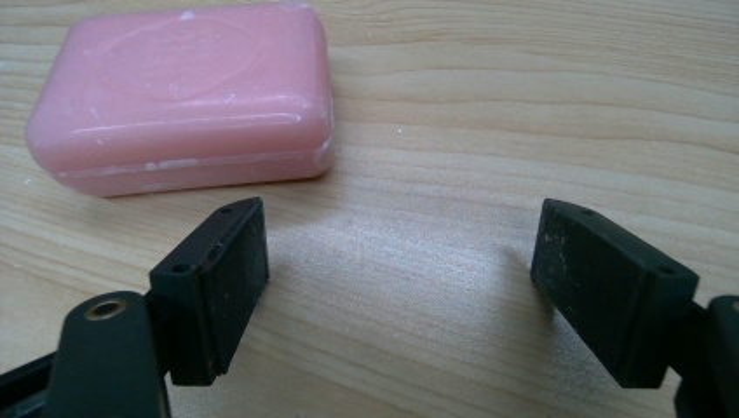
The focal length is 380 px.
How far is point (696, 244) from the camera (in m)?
0.109
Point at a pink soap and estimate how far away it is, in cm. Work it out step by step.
Position in the image: (182, 96)
Edge pixels: (32, 112), (330, 85)
Apparent size = sqrt((330 - 32)**2 + (112 - 85)**2) = 299 px
Physical size ~ 7.6 cm
Distance from the camera = focal length * physical size / apparent size = 380 * 7.6 / 299 = 9.7 cm
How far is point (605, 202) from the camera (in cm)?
11.5
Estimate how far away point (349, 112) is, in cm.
13.1
